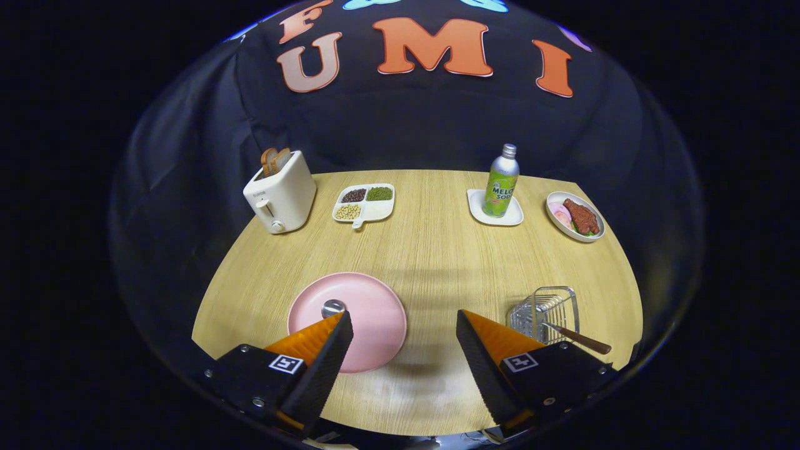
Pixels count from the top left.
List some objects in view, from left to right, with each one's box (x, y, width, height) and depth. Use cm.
white toaster: [242, 151, 74, 83]; 40.3 cm
pink pan lid: [288, 272, 119, 102]; 30.7 cm
white divided plate: [332, 183, 64, 46]; 49.3 cm
white divided plate: [467, 189, 57, 37]; 45.0 cm
green bottle: [482, 144, 37, 74]; 35.9 cm
metal wire basket: [507, 286, 73, 59]; 23.7 cm

